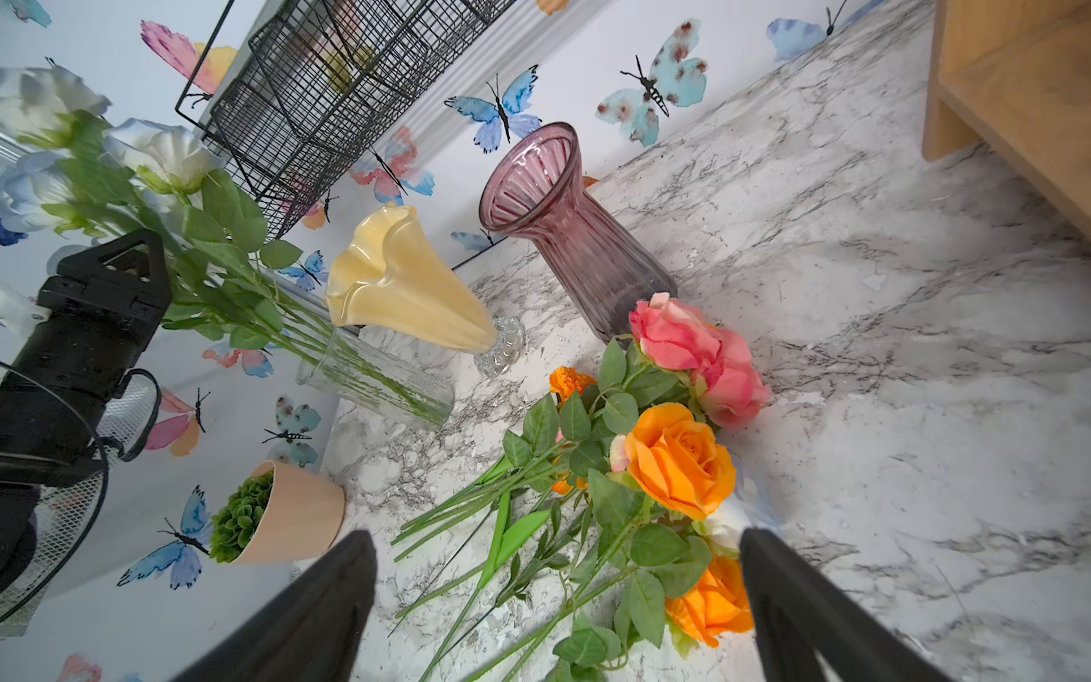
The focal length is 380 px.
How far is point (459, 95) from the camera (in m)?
0.535
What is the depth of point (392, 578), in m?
0.504
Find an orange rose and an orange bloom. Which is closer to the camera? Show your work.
Orange rose: pixel (683, 470), depth: about 24.9 cm
Orange bloom: pixel (562, 375), depth: about 41.2 cm
Comparison: 24.9 < 41.2
Closer to the camera: orange rose
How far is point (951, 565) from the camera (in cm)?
23.1
